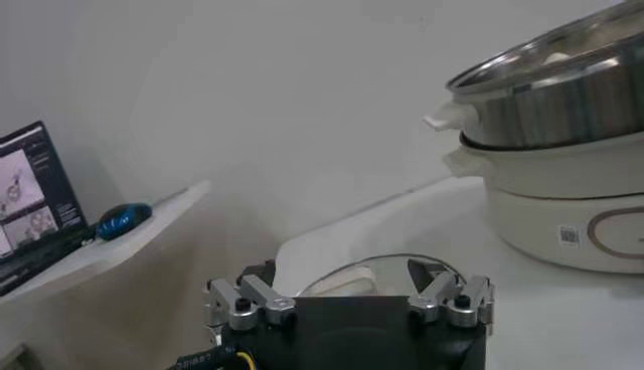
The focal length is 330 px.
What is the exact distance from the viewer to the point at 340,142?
717mm

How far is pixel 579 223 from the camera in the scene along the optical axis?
30.9 centimetres

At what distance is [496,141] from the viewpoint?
344 mm

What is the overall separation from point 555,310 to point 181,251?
772mm

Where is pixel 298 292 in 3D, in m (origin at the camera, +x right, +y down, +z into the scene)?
(-0.039, 0.167, 0.545)

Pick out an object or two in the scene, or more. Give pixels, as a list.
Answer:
- cover (372,272)

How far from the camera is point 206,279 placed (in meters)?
0.85

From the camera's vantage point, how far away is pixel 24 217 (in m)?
0.71

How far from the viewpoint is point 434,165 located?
28.45 inches

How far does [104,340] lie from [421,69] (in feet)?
3.58

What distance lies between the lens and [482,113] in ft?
1.12

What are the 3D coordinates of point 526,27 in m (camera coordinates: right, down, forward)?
(0.391, -0.311, 0.629)

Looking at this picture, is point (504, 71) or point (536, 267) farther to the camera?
point (504, 71)

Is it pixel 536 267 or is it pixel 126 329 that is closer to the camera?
pixel 536 267

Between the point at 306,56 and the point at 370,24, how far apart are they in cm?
14.0

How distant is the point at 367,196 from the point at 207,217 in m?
0.38

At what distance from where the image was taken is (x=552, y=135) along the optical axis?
0.29 m

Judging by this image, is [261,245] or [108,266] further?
[261,245]
